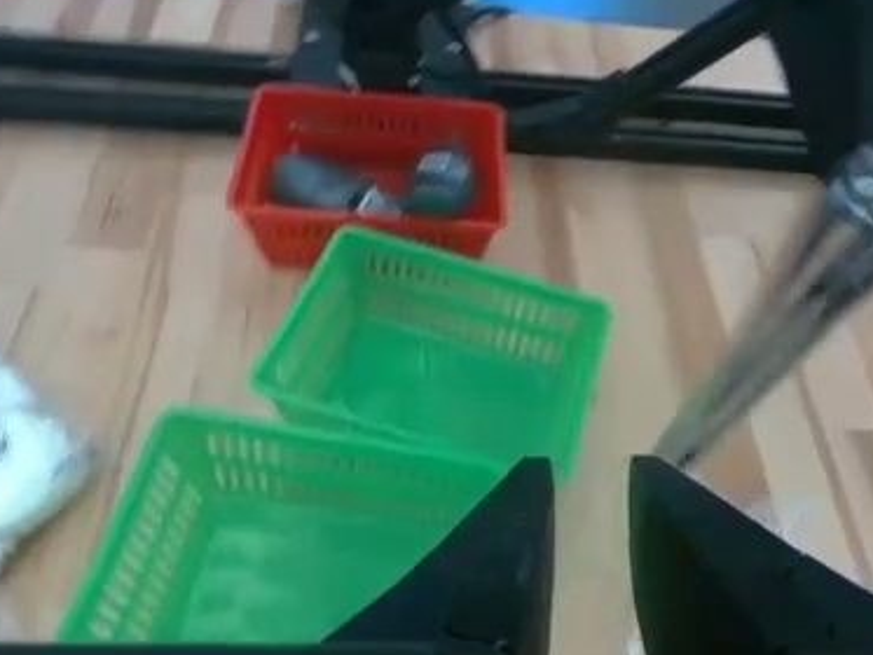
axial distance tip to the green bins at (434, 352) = 314 mm
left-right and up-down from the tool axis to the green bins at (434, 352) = left 67 mm; down 90 mm
